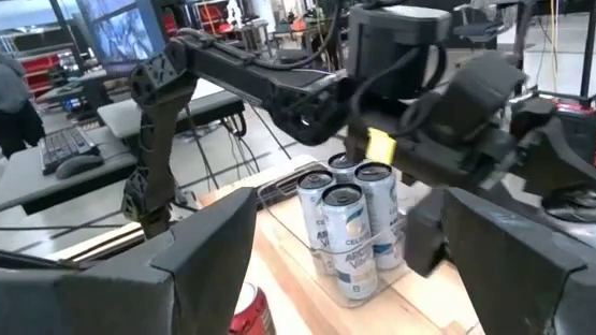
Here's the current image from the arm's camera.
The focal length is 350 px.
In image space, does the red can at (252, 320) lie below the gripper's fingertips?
yes

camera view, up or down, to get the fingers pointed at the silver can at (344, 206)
down

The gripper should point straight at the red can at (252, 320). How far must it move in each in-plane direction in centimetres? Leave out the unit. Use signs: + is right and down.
[-7.7, 23.9]

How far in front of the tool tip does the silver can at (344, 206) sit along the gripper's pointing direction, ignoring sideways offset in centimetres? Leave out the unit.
28.1

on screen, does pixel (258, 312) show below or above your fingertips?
below

